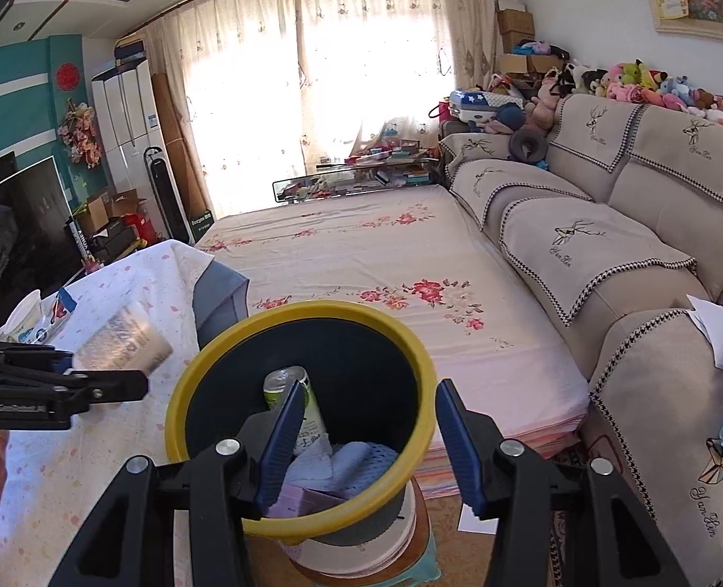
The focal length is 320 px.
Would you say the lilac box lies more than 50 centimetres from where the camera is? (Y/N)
N
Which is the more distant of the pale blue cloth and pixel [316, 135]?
Pixel [316, 135]
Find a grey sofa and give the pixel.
[630, 261]
